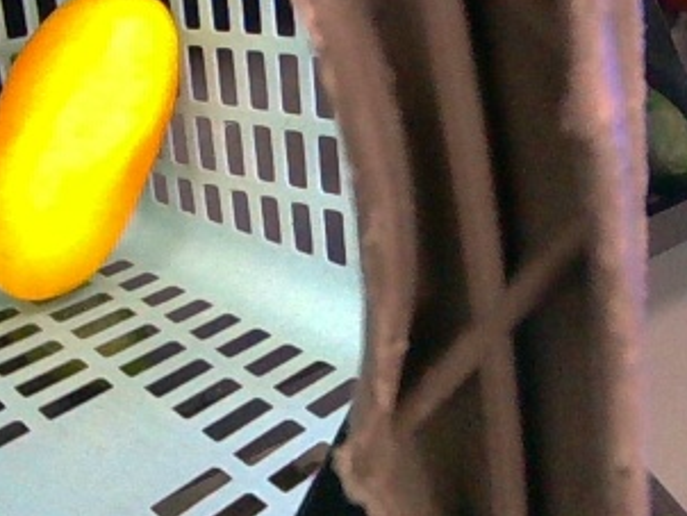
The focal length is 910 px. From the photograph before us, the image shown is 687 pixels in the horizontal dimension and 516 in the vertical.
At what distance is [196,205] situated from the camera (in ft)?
1.132

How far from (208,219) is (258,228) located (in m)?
0.026

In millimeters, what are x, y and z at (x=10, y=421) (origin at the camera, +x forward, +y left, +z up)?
(279, 100, -48)

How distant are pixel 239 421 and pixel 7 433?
0.069m

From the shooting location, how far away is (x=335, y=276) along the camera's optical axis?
0.309 m

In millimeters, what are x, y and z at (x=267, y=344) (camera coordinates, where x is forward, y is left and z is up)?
(303, 25, -28)

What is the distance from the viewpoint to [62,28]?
296mm

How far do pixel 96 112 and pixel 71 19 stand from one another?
0.106 ft

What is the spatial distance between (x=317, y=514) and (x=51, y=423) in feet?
0.705

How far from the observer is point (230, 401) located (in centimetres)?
28.1

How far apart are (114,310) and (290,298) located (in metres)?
0.063

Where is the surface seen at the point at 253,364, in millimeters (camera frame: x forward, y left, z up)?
(295, 29, -33)

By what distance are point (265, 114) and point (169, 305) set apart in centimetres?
7.7

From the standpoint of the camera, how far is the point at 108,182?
0.305m

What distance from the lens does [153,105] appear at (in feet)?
1.007

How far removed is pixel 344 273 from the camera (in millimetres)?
306

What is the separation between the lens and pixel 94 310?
327 millimetres

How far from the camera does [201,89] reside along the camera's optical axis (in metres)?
0.319
